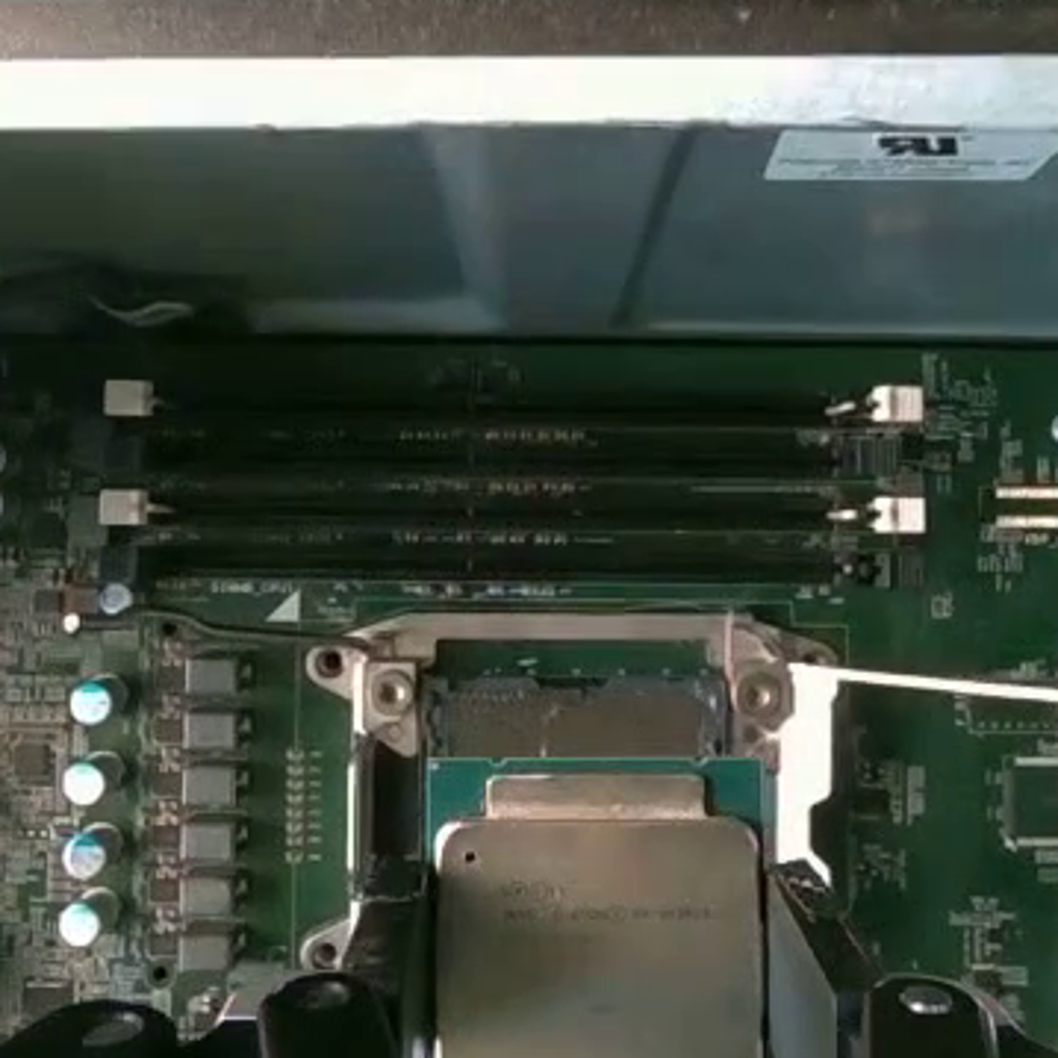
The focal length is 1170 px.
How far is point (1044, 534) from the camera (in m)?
0.229
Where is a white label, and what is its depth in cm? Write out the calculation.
Position in the image: (808, 154)
Opposite edges: (770, 156), (1050, 156)
Apparent size = 1050 - 770 = 280 px
True size ≈ 3.0 cm
Distance from the camera = focal length · true size / apparent size = 1170 · 3.0 / 280 = 12.5 cm
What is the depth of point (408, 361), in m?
0.232
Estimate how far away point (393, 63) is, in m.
0.083
